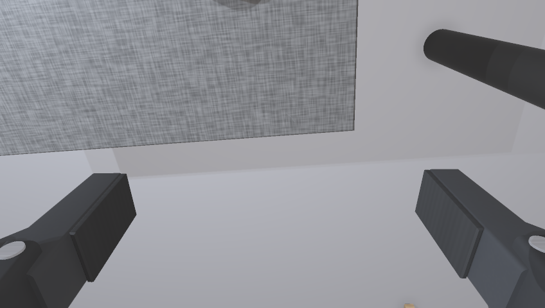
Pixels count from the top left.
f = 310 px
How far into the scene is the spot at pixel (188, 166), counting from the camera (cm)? about 113 cm
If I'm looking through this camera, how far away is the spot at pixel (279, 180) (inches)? about 45 in
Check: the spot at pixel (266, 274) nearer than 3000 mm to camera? yes
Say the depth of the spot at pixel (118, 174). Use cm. about 9 cm
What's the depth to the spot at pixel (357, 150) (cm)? about 108 cm
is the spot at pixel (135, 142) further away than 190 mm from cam yes
